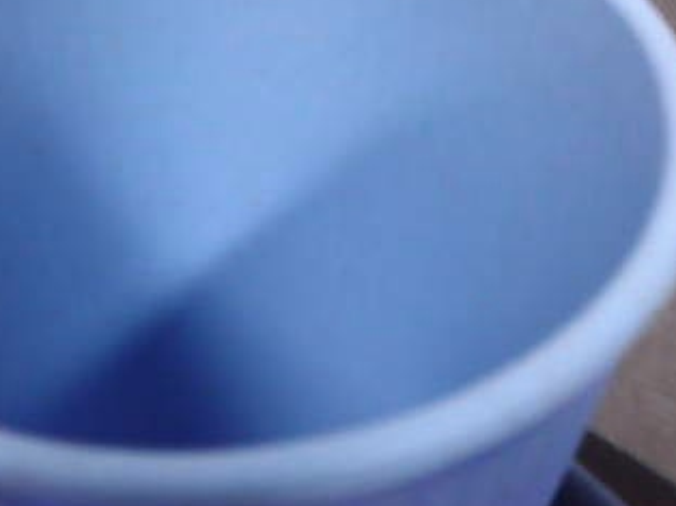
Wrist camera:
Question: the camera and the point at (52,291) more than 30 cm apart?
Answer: Nope

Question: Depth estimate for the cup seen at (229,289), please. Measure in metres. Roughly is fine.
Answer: 0.13 m

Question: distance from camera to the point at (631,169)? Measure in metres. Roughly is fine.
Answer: 0.08 m

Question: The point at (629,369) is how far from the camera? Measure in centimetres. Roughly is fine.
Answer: 49 cm

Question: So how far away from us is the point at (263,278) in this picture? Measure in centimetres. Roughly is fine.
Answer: 13 cm

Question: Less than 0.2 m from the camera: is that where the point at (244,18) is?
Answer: Yep

